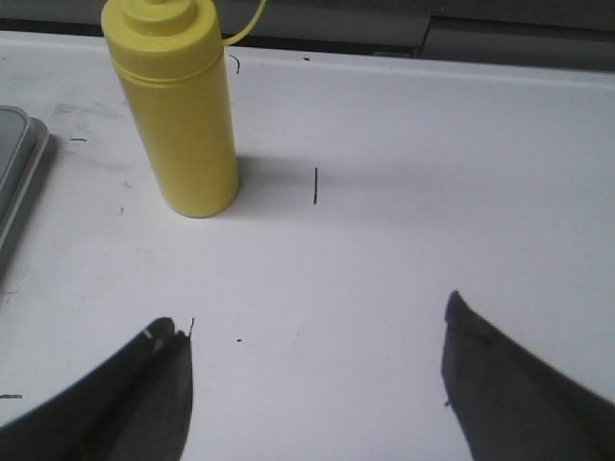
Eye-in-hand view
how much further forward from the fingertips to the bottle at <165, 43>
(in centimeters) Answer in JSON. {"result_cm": 15.8}
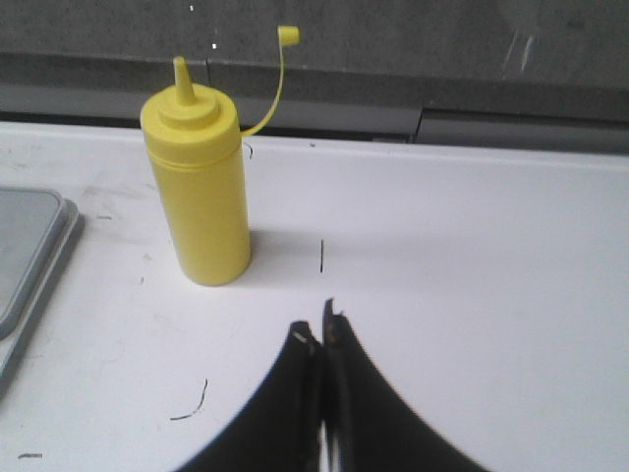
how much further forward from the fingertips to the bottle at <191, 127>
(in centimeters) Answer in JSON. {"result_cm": 19.8}
